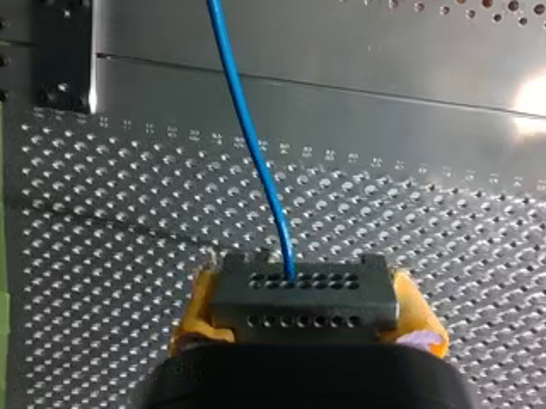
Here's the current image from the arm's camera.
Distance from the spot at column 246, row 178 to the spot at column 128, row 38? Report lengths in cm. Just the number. 15.0
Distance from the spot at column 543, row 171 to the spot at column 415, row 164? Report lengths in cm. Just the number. 10.5
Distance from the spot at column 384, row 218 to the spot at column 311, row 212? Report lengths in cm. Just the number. 6.5
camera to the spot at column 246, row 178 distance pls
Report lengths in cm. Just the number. 45.7
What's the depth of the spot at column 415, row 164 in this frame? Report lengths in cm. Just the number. 43.4
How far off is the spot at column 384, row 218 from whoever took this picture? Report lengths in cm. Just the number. 45.1
